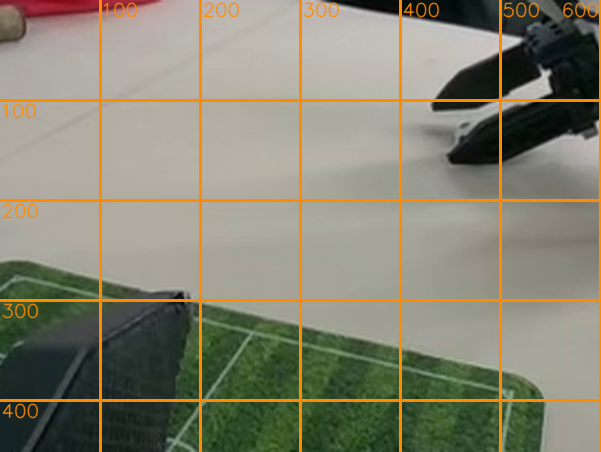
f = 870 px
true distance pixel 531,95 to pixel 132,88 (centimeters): 27.4
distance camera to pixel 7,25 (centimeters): 66.5
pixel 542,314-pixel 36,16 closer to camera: pixel 542,314
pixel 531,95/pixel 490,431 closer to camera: pixel 490,431
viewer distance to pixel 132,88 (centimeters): 60.1
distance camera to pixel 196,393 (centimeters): 30.3
